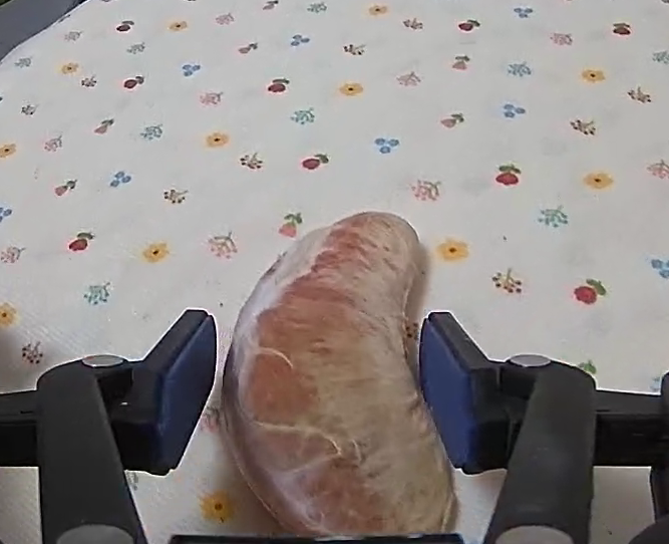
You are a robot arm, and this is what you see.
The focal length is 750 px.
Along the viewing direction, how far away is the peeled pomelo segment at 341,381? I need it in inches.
5.0 inches

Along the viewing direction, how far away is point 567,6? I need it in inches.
10.1 inches

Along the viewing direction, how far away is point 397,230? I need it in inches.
7.2 inches

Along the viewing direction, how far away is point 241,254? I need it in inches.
7.9 inches

